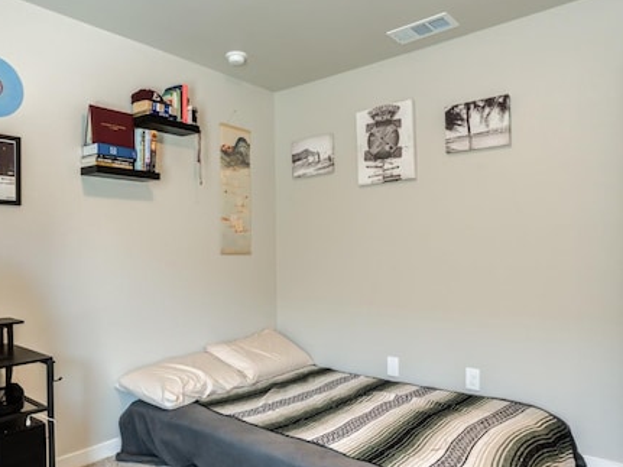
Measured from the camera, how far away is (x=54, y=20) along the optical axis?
2423 mm

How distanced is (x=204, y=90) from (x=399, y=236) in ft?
5.27

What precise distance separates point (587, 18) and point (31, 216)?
2.94 meters

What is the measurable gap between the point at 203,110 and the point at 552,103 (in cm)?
204

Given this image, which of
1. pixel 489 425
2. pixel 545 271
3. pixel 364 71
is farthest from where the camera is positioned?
pixel 364 71

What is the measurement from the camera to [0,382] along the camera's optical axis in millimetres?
2141

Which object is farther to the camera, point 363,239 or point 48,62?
point 363,239

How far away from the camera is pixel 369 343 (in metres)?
3.32

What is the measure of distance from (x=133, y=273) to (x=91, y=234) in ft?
1.14

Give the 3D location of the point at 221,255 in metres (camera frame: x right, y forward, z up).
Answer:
(-0.63, 3.33, -0.15)

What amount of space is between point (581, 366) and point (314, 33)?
2264 millimetres

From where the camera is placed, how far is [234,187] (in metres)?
3.45

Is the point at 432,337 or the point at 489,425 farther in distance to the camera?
the point at 432,337

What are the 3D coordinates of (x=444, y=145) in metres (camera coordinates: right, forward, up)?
(0.78, 3.03, 0.52)

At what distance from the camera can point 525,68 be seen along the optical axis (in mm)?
2783

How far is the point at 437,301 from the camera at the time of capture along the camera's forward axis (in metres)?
3.05

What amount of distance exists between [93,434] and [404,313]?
1973 mm

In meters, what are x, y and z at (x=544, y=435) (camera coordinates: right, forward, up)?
(1.06, 2.37, -0.94)

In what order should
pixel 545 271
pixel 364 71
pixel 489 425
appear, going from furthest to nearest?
pixel 364 71 → pixel 545 271 → pixel 489 425

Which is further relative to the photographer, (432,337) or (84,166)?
(432,337)

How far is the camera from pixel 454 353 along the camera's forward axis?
299cm

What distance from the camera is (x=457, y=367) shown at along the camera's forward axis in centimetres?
298

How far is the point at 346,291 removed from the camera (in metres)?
3.44
